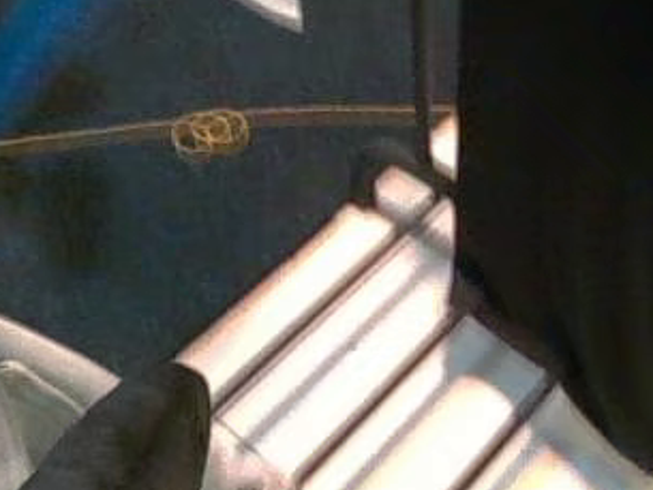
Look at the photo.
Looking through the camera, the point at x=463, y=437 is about 87 cm away.
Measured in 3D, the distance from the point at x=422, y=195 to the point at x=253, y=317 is 23 cm.
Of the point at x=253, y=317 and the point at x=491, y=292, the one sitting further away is the point at x=253, y=317.
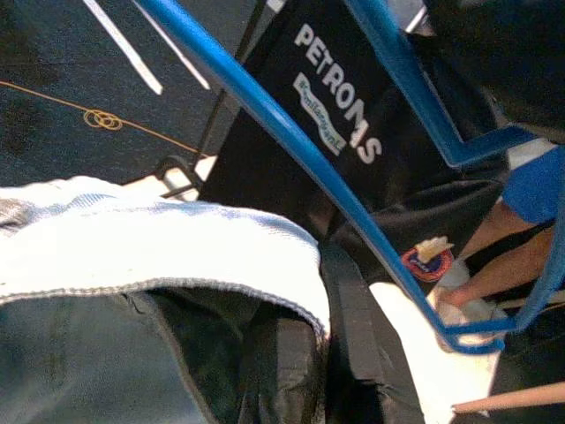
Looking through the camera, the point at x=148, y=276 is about 7 cm away.
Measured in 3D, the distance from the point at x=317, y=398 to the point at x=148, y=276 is 4 cm.
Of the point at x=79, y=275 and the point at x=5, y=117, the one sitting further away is the point at x=5, y=117.
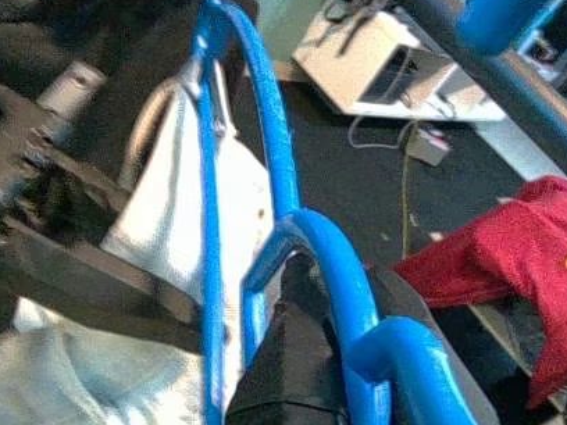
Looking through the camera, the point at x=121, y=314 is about 16 cm away.
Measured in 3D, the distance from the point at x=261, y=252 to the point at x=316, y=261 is 4 cm.
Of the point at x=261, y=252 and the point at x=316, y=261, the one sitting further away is the point at x=261, y=252.
